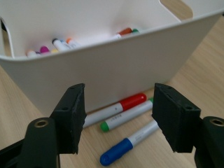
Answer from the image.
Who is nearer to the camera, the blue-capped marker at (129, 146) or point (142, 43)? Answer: Point (142, 43) is closer to the camera.
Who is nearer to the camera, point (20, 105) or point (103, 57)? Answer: Point (103, 57) is closer to the camera.
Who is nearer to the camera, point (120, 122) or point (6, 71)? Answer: Point (6, 71) is closer to the camera.
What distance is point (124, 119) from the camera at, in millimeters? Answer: 227 millimetres or so.
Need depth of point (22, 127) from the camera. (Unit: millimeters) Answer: 218 millimetres.
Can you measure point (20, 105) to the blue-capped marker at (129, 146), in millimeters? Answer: 179 millimetres or so.
